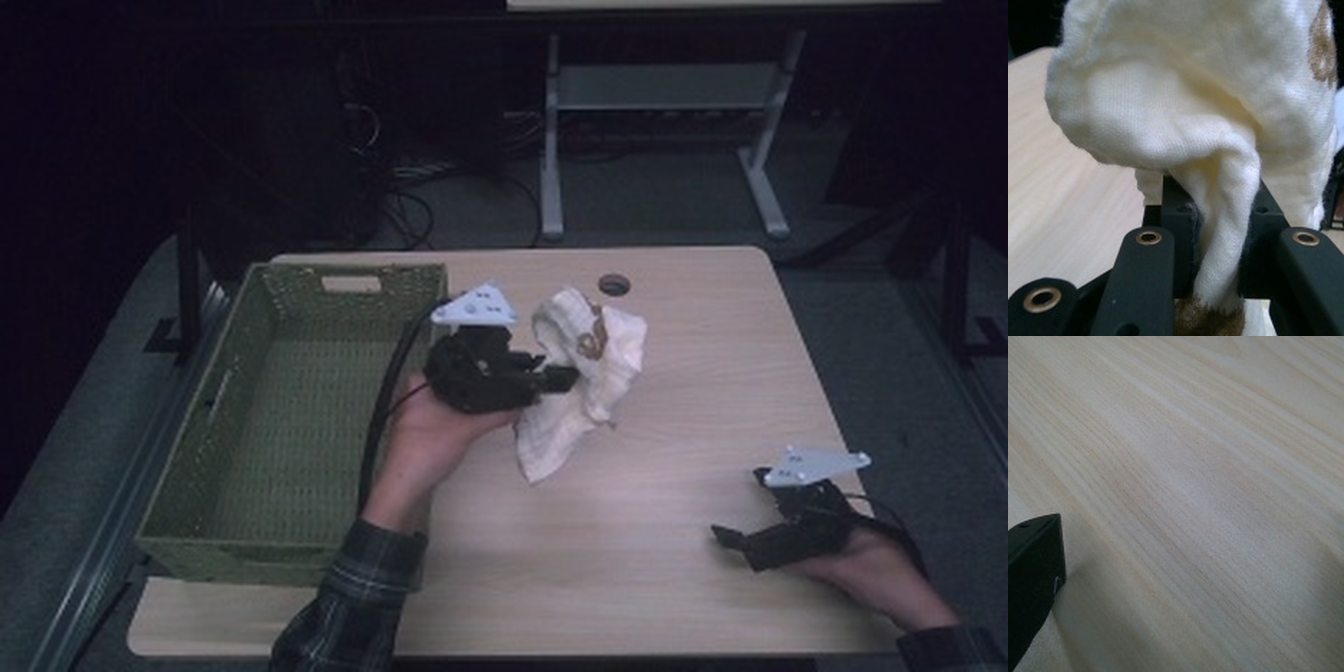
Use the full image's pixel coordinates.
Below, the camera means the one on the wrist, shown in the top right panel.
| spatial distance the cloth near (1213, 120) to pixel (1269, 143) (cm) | 1.8 |
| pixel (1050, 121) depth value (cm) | 42.6 |
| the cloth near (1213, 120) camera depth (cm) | 8.0 |
